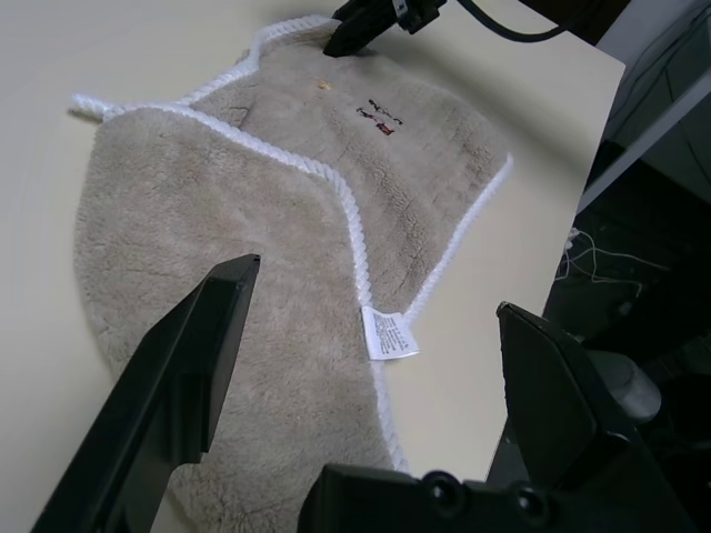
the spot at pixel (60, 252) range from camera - 21.5 cm
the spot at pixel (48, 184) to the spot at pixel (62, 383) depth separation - 4.9 cm
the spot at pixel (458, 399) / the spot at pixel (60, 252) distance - 21.8 cm
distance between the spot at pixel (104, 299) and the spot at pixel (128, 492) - 16.8 cm
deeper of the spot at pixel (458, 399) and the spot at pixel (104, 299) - the spot at pixel (458, 399)
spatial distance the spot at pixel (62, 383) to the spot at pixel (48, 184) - 11.3 cm
